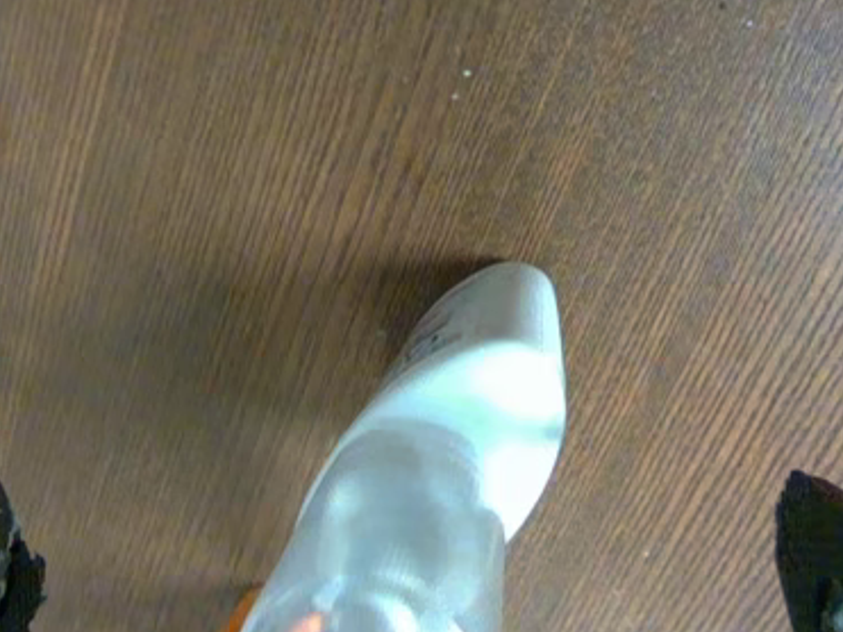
[request] how far is the white spray bottle at <382, 589> off the gripper centerline, left or right?
[reply] right by 0.2 cm
[request] Looking at this photo, what's the depth of the white spray bottle at <382, 589>?
[reply] 8.6 cm
